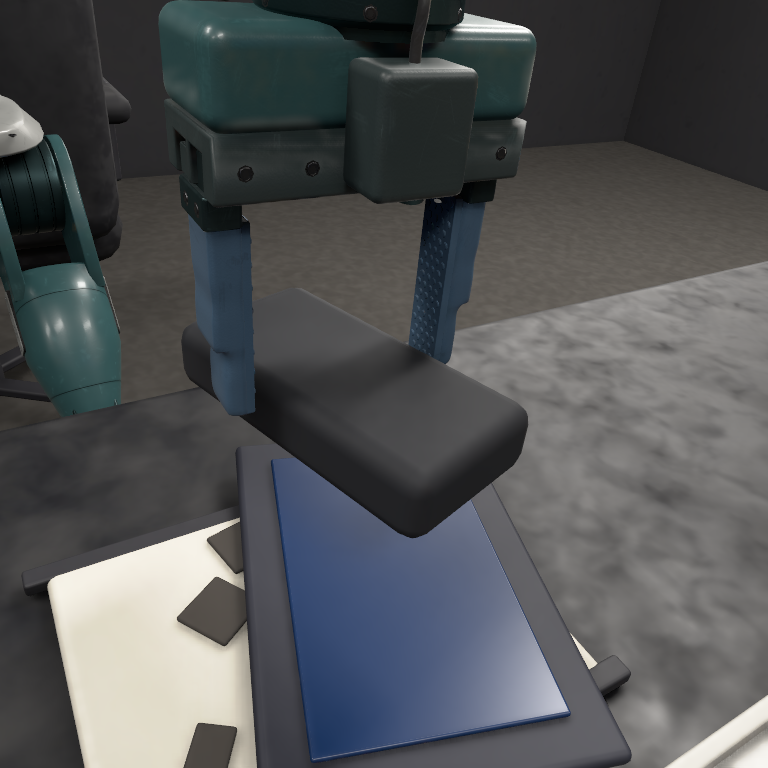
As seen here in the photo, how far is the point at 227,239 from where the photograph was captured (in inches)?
8.33

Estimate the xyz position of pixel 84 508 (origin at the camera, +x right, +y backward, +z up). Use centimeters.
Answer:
(-17.2, -38.9, -7.2)

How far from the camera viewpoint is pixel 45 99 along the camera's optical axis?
1079mm

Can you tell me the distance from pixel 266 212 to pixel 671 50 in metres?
2.994

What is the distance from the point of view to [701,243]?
3113 mm

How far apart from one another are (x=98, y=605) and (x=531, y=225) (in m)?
3.039

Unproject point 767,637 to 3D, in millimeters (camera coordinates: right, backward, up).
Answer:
(200, -353, -132)

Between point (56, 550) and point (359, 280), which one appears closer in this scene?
point (56, 550)

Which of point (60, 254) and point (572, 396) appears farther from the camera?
point (60, 254)

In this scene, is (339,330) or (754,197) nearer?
(339,330)

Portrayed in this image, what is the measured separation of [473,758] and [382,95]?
0.798ft

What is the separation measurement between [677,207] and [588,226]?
27.76 inches

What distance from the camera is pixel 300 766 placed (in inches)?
10.20

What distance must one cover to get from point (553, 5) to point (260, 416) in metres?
4.362

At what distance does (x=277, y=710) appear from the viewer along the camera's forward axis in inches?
10.89

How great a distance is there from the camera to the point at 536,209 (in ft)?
10.916

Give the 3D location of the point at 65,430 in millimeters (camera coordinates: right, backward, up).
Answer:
(-210, -445, -31)

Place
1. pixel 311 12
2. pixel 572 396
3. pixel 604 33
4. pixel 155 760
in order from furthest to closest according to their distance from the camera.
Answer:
pixel 604 33
pixel 572 396
pixel 155 760
pixel 311 12

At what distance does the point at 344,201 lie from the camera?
3193mm

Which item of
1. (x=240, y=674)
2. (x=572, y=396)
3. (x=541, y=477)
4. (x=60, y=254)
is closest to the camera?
(x=240, y=674)

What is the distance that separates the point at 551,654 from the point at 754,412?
0.325m

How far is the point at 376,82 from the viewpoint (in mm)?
177

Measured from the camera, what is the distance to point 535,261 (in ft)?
9.088
